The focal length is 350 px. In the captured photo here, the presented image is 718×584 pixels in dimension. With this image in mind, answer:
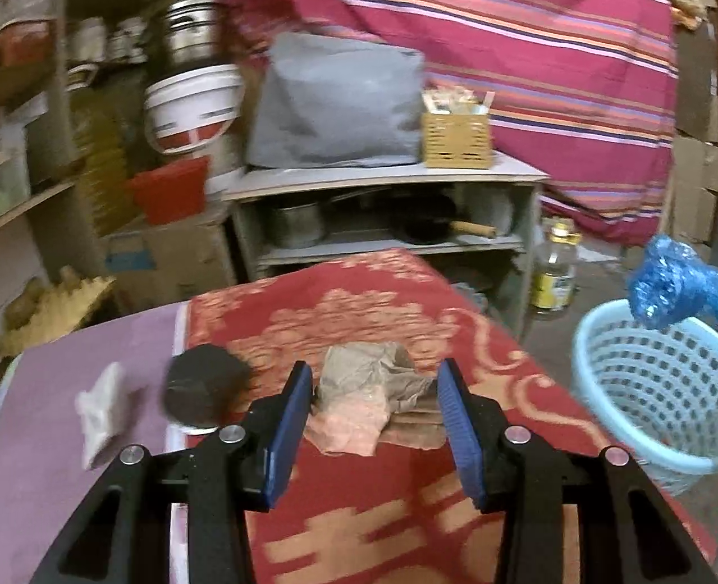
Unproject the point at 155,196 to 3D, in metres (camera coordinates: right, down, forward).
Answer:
(-0.477, -0.220, 0.690)

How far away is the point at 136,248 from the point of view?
0.689m

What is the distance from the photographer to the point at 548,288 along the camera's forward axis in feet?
3.412

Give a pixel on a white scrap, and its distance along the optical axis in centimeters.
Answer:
[101, 415], 24.0 centimeters

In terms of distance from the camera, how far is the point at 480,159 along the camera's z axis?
725mm

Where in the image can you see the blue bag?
(677, 285)

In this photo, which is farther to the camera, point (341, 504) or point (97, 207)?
point (97, 207)

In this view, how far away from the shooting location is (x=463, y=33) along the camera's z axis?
816 millimetres

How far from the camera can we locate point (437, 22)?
0.799m

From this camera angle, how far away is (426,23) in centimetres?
80.2

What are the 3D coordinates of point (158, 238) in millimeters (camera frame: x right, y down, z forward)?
(-453, -118, 681)

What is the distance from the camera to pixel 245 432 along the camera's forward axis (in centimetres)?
7.6

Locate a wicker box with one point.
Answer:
(455, 139)

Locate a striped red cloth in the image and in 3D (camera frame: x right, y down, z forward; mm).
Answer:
(514, 38), at (496, -822, 818)

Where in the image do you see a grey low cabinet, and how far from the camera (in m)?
[385,178], 0.726 m

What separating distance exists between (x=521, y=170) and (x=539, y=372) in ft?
2.036

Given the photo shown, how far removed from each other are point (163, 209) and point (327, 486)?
738mm

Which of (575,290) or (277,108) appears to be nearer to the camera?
(277,108)

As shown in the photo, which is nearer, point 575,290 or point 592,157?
point 592,157

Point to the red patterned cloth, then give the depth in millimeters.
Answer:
[374,556], 175 millimeters

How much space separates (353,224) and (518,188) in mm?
475

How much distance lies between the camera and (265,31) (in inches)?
34.24

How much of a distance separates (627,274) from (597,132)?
71.8 centimetres
